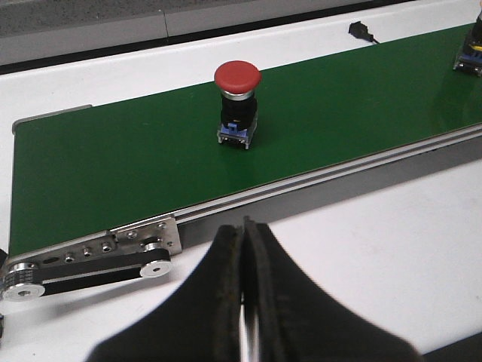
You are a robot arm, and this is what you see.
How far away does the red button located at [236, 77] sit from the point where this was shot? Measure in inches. 11.3in
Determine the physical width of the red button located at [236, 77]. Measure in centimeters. 3.6cm
